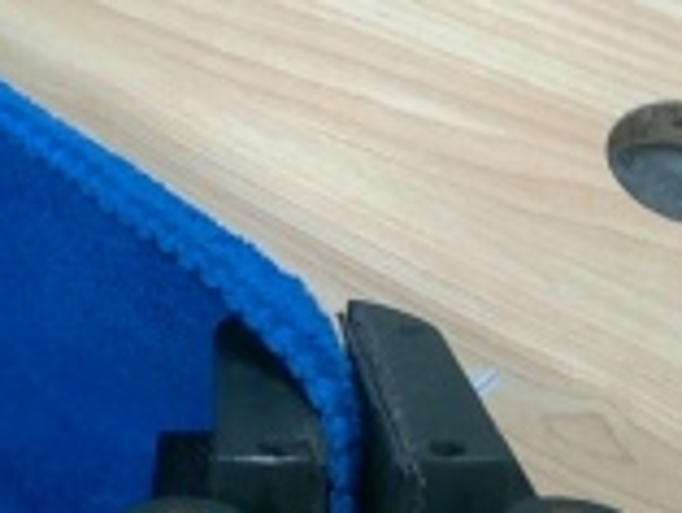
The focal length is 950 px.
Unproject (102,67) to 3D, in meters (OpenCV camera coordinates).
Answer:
(-0.077, -0.060, 0.298)

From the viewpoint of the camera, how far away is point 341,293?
248mm

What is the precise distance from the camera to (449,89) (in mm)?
299

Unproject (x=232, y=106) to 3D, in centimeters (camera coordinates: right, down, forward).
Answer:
(-3.4, -4.5, 29.0)

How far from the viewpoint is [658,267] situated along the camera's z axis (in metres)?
0.260

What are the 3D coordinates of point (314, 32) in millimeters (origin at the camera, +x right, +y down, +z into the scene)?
(-10, -72, 313)

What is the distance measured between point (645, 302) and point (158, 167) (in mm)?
138

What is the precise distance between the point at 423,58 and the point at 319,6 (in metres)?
0.042

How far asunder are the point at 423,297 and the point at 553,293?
0.111ft

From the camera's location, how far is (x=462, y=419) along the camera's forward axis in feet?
0.273

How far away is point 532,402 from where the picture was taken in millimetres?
231

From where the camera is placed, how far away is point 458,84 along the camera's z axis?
0.986 ft

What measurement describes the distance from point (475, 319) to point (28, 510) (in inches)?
4.70

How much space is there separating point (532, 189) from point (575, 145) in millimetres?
23

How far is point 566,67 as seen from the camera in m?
0.307

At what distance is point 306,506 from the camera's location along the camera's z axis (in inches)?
3.03

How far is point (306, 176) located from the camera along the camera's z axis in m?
0.273
